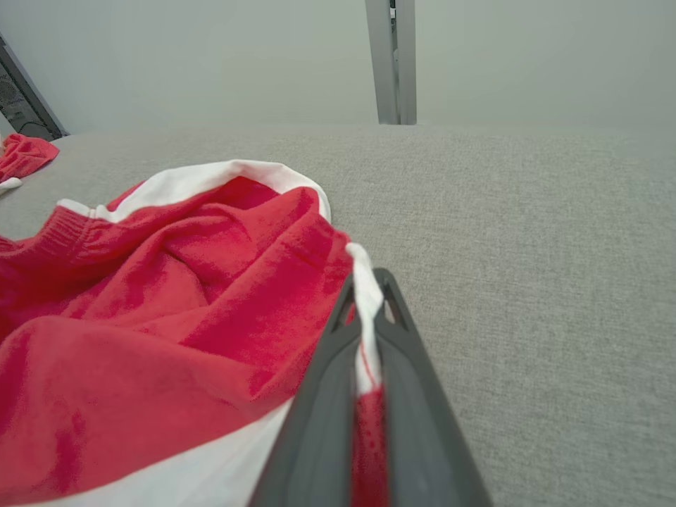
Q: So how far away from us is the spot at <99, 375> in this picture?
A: The camera is 128 mm from the spot at <99, 375>.
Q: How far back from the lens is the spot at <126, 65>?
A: The spot at <126, 65> sits about 793 mm away.
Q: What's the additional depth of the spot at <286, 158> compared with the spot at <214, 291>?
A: It's 148 mm farther away.
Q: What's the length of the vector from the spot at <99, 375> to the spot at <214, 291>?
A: Looks like 62 mm.
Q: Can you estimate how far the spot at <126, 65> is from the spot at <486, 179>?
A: approx 879 mm
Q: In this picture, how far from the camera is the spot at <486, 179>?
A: Approximately 252 mm.
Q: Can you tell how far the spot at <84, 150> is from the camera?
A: I'd say 455 mm.
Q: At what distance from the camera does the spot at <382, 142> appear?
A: I'd say 332 mm.
